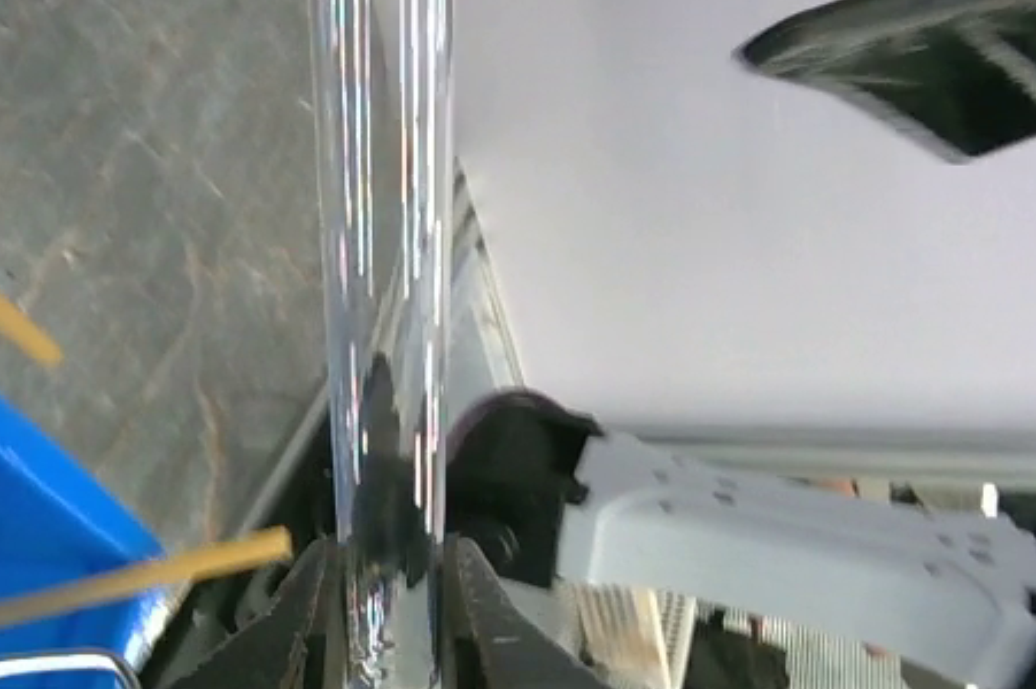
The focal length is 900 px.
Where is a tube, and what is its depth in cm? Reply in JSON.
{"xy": [382, 104], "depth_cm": 9.2}
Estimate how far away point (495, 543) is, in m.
0.419
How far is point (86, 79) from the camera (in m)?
0.344
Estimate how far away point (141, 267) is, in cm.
37.5
